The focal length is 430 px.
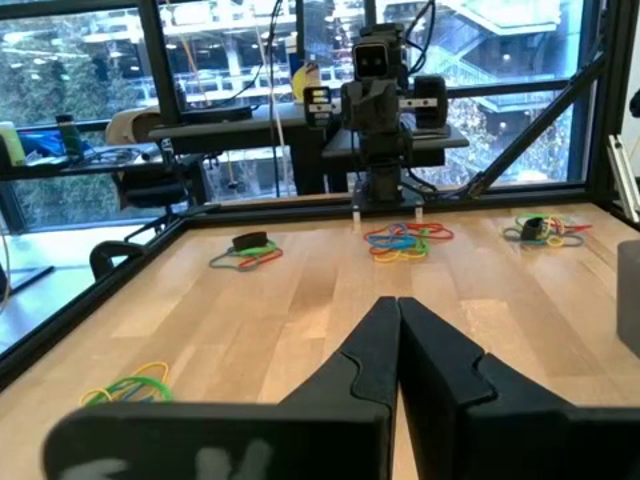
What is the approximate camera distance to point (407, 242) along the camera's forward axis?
2.039 feet

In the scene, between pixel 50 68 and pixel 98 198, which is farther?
pixel 98 198

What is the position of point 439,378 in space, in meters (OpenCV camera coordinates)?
(0.020, 0.023, 0.069)

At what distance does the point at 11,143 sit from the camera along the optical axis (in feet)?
6.258

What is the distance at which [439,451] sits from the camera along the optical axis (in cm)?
7.4

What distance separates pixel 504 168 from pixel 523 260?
0.728ft

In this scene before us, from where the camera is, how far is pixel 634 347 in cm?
33.5

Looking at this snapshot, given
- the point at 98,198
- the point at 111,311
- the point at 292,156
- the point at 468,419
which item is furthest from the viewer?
the point at 98,198

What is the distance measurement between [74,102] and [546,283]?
11.806 ft

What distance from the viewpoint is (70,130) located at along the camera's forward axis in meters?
2.012

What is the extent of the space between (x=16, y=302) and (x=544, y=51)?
3.807m

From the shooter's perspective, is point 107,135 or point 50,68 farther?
point 50,68

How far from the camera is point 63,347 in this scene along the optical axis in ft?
1.545

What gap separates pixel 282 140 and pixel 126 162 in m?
1.106

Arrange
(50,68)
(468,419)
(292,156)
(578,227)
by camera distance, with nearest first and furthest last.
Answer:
1. (468,419)
2. (578,227)
3. (292,156)
4. (50,68)

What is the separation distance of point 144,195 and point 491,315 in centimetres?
183.0

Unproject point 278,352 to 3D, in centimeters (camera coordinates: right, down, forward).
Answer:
(-3.9, 10.7, 41.3)

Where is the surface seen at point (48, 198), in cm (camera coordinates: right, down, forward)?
(-216.0, -33.5, 362.3)

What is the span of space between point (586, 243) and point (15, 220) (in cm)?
421.6

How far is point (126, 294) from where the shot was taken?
0.581 m

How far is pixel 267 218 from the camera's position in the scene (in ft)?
2.592

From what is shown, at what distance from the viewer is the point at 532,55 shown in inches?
106.93

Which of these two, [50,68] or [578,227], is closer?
[578,227]
